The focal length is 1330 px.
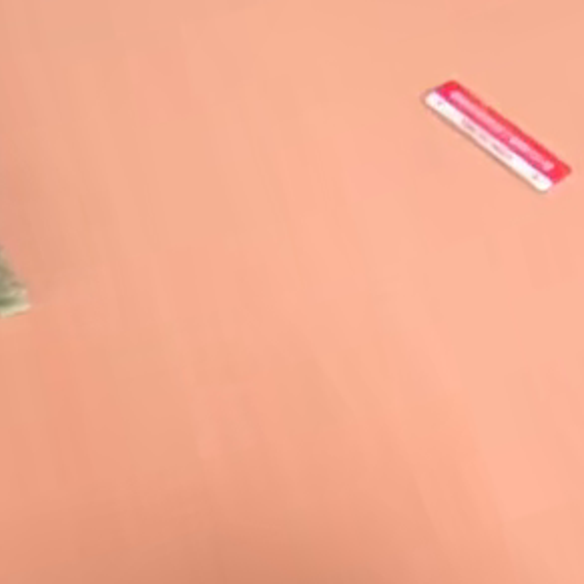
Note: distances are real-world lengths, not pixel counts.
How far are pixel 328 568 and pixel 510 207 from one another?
0.176 metres

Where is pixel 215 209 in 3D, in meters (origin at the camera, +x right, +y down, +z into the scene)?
(-0.030, -0.032, 0.522)

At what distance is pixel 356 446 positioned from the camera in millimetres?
453

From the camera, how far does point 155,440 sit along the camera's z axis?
0.458 meters

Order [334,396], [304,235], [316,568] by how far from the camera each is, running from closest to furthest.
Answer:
[316,568] → [334,396] → [304,235]

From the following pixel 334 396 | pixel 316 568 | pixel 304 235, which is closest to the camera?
pixel 316 568

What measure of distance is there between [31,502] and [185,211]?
13.6 cm

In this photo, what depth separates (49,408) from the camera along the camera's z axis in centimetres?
46.6

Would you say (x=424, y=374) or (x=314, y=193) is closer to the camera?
(x=424, y=374)

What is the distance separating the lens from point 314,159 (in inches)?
21.29

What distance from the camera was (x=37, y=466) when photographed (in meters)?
0.451

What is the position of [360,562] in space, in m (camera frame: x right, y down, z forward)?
(0.022, 0.087, 0.425)

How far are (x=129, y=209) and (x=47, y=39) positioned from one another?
0.103m

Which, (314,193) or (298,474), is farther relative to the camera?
(314,193)

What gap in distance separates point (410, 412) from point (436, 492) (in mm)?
34

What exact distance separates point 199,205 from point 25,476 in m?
0.133

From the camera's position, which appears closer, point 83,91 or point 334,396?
point 334,396

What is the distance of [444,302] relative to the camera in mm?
497

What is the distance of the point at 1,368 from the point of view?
47.5 centimetres

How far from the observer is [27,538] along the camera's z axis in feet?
1.421

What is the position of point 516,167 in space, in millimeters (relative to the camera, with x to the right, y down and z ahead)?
(91, -50, 538)

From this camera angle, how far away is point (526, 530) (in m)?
0.435

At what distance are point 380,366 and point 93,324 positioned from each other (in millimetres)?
106
